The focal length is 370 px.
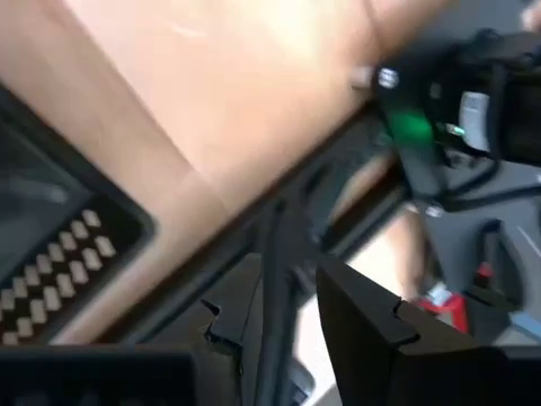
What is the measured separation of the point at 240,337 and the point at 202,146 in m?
0.138

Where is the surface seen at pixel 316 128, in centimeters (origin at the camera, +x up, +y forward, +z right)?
(4.4, 21.5, 2.6)

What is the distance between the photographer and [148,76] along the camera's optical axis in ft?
0.537

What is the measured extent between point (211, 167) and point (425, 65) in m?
0.138

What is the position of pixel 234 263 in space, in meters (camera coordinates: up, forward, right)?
(-0.031, 0.190, -0.019)

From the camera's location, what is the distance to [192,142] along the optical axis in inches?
7.19

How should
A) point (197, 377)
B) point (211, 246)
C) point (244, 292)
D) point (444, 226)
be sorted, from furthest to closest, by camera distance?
1. point (444, 226)
2. point (211, 246)
3. point (244, 292)
4. point (197, 377)

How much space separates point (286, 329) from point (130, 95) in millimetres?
126

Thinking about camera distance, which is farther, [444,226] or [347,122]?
[444,226]

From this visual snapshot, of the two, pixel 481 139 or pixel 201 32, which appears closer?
pixel 201 32

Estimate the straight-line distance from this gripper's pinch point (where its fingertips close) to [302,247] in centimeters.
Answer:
7.1

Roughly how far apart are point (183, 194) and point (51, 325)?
84mm

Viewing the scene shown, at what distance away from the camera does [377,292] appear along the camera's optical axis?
0.079 metres

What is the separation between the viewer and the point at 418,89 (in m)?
0.219

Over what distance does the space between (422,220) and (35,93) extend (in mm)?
241

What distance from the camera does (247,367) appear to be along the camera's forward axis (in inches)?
2.89

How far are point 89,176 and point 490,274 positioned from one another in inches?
12.95

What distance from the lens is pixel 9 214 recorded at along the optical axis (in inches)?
6.00

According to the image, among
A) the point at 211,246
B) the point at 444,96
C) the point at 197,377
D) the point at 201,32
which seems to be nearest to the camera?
the point at 197,377

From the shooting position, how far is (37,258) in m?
0.155

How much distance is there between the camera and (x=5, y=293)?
0.152 m

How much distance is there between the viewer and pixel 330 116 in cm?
21.8

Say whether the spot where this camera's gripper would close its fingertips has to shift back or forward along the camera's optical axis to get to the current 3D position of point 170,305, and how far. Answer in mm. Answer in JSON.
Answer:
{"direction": "forward", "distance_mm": 71}

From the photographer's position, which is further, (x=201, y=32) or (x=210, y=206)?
(x=210, y=206)

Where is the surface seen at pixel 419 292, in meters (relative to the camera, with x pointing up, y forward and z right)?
(-0.075, 0.307, 0.124)

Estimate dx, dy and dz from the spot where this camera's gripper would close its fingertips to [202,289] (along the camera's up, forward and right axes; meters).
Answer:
(-0.025, 0.076, -0.042)

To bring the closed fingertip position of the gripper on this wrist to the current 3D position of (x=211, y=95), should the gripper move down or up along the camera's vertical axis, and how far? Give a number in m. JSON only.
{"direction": "up", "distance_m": 0.072}
